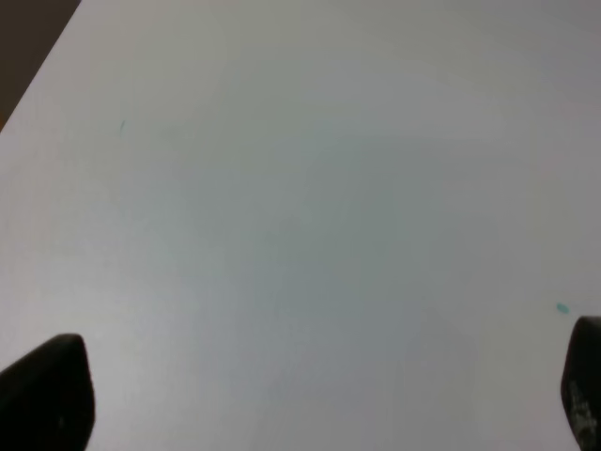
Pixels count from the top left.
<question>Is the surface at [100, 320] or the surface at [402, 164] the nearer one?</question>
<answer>The surface at [100, 320].</answer>
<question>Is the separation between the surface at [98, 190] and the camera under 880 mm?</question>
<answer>Yes.</answer>
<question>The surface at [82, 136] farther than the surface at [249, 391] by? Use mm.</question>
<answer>98 mm.</answer>
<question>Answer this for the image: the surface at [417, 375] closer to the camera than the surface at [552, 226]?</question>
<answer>Yes.</answer>
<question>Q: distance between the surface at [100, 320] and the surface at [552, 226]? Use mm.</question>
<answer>322 mm.</answer>
